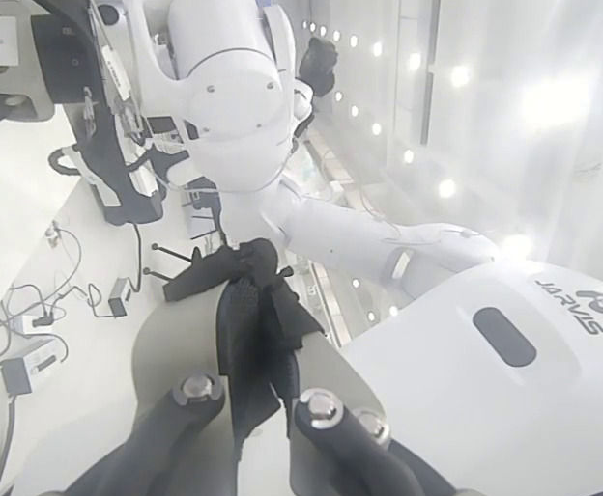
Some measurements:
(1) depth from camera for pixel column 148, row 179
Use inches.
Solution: 95.2in
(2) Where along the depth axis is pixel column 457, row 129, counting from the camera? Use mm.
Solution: 5680mm
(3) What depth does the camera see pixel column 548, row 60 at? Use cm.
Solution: 465.0cm
